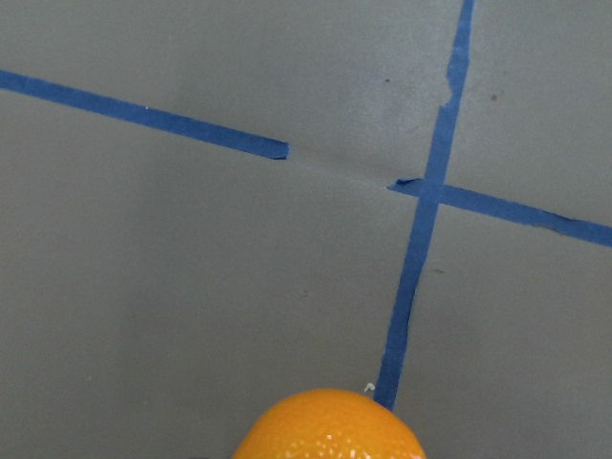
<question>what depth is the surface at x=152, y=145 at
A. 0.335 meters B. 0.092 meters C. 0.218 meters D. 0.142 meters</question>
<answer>C</answer>
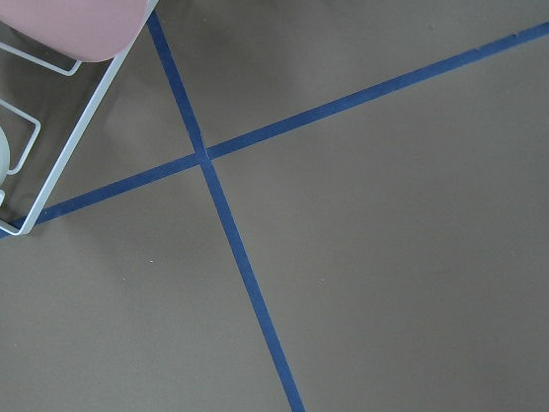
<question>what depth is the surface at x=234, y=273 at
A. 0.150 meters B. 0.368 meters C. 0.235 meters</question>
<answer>B</answer>
